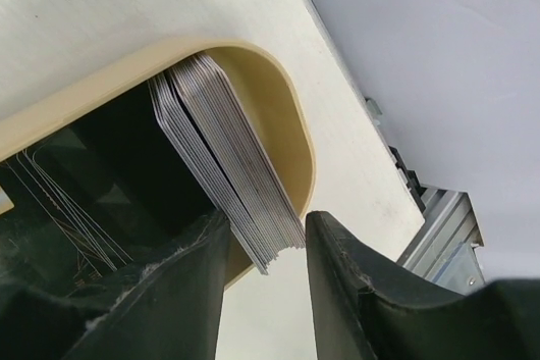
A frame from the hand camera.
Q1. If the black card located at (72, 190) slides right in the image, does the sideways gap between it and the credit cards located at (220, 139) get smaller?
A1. yes

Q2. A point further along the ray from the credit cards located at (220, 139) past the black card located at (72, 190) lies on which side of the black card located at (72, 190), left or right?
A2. left

